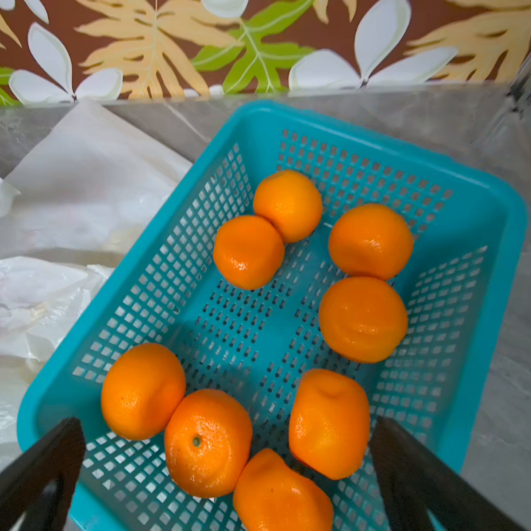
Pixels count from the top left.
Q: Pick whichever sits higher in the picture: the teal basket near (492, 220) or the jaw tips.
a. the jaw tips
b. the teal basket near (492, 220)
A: b
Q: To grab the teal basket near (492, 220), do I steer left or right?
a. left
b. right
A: b
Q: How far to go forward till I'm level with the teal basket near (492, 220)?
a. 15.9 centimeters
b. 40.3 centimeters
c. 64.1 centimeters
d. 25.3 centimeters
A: a
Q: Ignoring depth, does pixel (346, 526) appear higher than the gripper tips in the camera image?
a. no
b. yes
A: a
